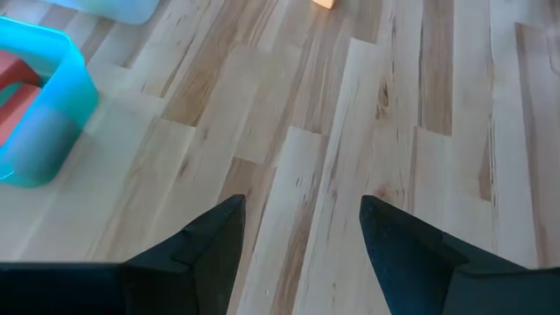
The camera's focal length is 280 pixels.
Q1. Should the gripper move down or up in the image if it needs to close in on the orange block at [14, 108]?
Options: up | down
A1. up

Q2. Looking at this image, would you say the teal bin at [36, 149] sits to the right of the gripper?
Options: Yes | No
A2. No

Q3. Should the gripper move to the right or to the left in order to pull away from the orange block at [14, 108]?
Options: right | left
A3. right

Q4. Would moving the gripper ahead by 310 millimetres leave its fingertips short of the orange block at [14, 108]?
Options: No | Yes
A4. No

